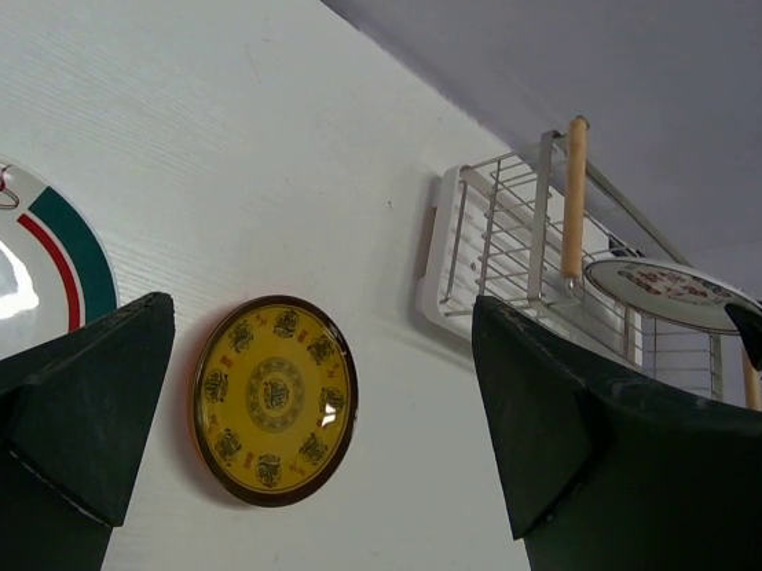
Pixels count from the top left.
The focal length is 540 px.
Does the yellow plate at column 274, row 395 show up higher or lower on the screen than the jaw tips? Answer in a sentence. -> The yellow plate at column 274, row 395 is lower in the shot.
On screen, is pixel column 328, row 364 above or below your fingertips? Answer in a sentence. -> In the image, pixel column 328, row 364 is below the fingertips.
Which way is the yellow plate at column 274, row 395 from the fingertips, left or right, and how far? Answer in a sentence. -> The lateral move that lines the hand up with the yellow plate is 1.7 inches to the left.
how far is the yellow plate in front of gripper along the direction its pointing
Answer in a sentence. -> In the pointing direction, the distance still to close between the jaws and the yellow plate is 3.5 inches.
